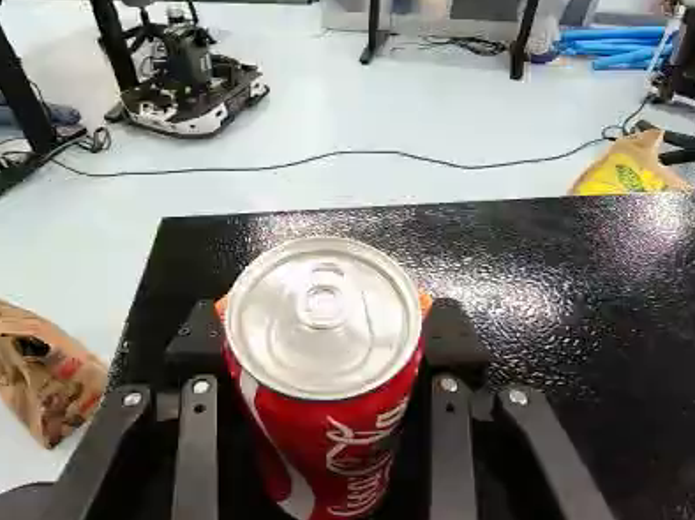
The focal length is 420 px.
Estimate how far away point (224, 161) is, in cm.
179.5
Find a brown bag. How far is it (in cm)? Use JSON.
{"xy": [48, 379], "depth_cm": 82.6}
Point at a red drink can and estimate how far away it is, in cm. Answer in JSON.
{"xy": [323, 318], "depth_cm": 12.1}
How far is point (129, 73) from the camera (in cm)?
205.8
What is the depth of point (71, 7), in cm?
369.1
